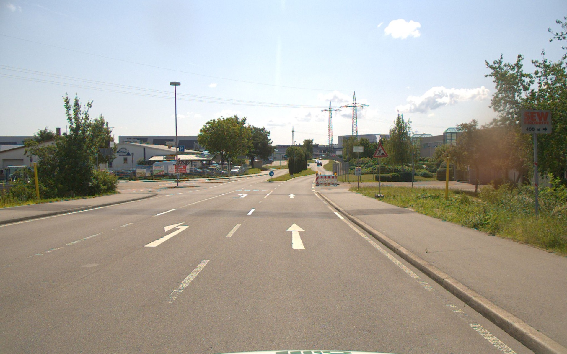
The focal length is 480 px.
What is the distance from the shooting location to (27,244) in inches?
405

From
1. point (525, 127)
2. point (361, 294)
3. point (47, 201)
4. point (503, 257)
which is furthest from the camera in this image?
point (47, 201)

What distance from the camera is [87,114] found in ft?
90.4

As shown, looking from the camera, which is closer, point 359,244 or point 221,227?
point 359,244

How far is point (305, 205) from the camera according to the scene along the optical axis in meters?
23.2

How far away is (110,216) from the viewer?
16719mm

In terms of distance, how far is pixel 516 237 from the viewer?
9955mm

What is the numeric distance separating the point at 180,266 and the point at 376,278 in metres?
3.17

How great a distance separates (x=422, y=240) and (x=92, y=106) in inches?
899

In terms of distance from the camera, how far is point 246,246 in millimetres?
10127

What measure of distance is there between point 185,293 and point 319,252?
378 cm

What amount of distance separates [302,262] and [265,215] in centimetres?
906

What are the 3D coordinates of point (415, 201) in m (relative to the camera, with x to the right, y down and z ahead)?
(5.90, 1.20, 22.08)

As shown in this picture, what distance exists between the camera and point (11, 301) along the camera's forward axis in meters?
5.72

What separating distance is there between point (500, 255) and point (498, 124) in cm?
868

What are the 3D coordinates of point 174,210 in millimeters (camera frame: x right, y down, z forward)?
(-4571, 1408, 19204)

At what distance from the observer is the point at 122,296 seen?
5823mm

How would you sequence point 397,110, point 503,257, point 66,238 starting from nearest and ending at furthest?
point 503,257 < point 66,238 < point 397,110

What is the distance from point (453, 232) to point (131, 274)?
752 cm

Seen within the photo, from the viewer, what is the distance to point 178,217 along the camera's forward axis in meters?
16.3

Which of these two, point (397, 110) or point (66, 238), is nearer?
point (66, 238)

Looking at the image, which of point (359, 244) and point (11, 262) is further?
point (359, 244)

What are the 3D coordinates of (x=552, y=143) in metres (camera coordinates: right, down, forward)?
(7.75, -0.85, 13.97)
